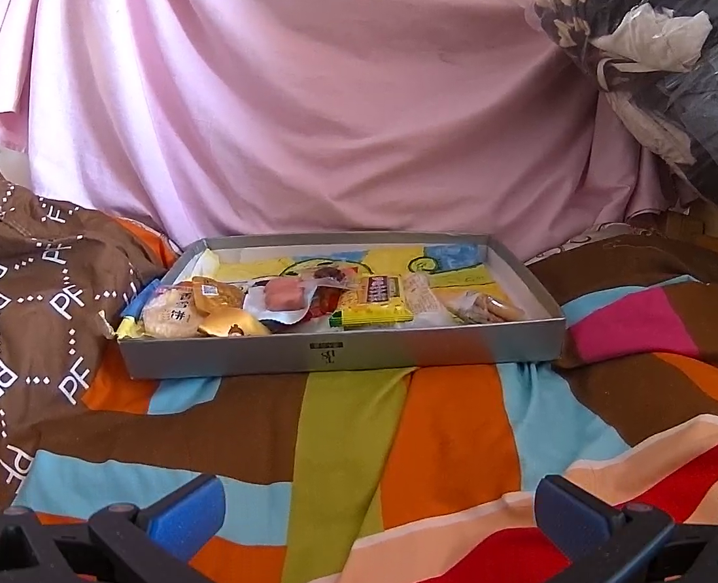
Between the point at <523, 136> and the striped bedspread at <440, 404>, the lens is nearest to the striped bedspread at <440, 404>.
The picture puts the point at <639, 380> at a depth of 295 mm.
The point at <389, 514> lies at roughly 256 mm from the camera.
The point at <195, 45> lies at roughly 566 mm from the camera.
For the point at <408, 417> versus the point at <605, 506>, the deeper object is the point at <408, 417>.
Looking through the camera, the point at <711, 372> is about 266 mm away.
